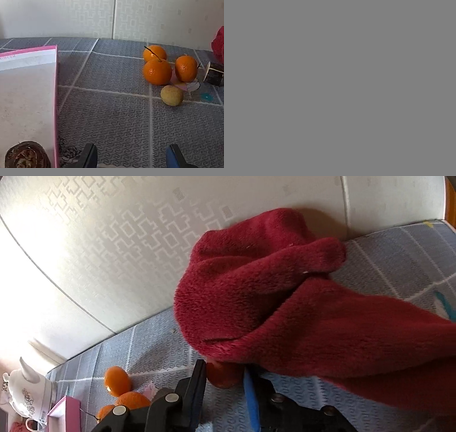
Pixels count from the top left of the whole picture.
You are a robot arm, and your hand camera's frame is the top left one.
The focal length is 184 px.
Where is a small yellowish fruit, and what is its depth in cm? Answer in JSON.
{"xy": [171, 95], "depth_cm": 21.5}
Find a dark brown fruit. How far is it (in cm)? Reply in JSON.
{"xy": [27, 165], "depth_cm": 11.8}
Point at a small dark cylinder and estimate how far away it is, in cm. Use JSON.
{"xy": [214, 73], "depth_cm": 25.8}
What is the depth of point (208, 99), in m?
0.25
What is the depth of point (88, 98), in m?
0.22
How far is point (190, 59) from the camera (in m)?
0.26
